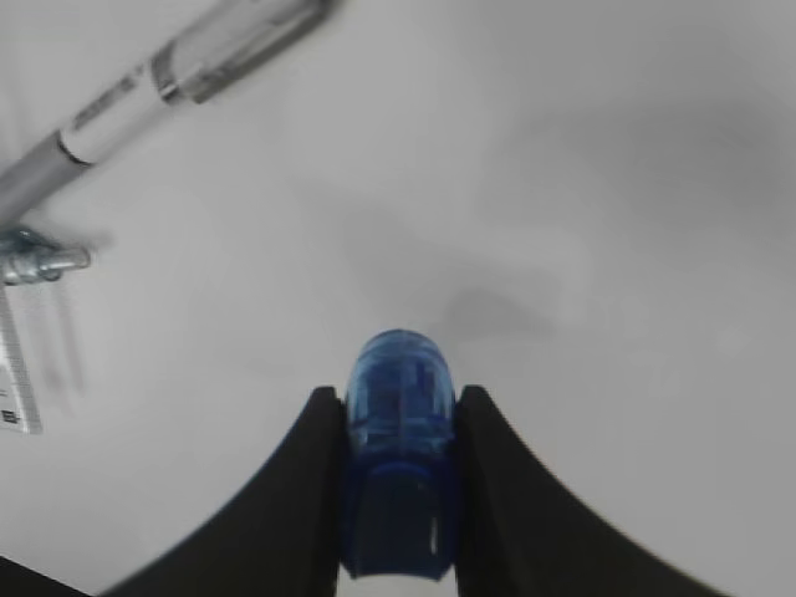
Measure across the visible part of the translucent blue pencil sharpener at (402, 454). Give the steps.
Actual size ~ 1.5 cm
Edge pixels: (350, 453), (451, 456)
Size in pixels = sqrt((451 - 350)**2 + (456 - 453)**2) = 101 px
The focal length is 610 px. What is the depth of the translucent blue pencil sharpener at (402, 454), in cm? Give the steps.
Depth = focal length * actual size / size in pixels = 610 * 1.5 / 101 = 9.1 cm
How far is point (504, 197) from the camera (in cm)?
15.3
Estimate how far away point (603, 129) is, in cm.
14.3
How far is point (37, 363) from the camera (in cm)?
20.6
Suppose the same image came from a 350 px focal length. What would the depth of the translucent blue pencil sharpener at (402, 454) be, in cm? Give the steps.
Depth = focal length * actual size / size in pixels = 350 * 1.5 / 101 = 5.2 cm
